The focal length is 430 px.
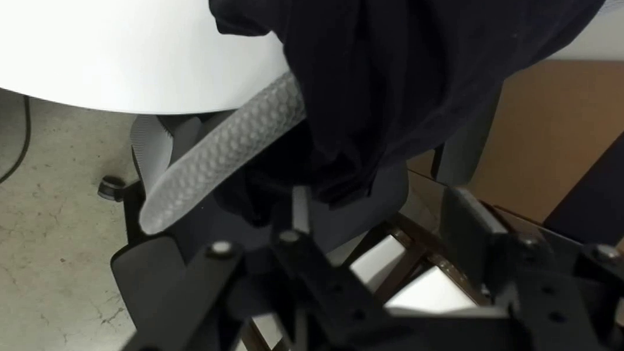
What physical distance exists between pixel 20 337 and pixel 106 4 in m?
1.142

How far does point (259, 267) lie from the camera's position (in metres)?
0.118

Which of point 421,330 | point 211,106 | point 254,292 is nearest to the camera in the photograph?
point 421,330

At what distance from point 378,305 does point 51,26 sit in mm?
421

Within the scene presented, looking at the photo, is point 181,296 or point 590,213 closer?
point 181,296

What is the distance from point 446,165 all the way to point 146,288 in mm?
504

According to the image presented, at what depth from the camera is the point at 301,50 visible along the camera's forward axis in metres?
0.146

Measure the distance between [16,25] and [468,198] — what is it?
0.413 metres

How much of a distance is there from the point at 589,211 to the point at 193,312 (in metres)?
0.943

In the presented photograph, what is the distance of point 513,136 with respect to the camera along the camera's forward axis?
110.5 centimetres

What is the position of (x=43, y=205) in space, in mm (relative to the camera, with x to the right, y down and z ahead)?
(-699, 77, 1100)

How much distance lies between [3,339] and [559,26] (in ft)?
4.690

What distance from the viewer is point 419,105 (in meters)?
0.161

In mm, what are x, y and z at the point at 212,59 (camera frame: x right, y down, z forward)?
(-106, -122, 448)

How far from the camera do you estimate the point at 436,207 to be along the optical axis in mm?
1352

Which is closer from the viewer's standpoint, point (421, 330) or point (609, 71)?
point (421, 330)

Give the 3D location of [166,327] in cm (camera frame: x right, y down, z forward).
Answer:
(-3.0, 3.1, 8.7)

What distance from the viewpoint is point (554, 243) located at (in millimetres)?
871

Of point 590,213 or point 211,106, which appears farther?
point 590,213

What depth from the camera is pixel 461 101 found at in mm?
178

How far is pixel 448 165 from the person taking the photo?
710 millimetres

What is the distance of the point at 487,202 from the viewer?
3.327ft

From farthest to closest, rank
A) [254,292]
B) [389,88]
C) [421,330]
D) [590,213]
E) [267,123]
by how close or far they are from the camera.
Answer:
[590,213] > [267,123] > [389,88] > [254,292] > [421,330]
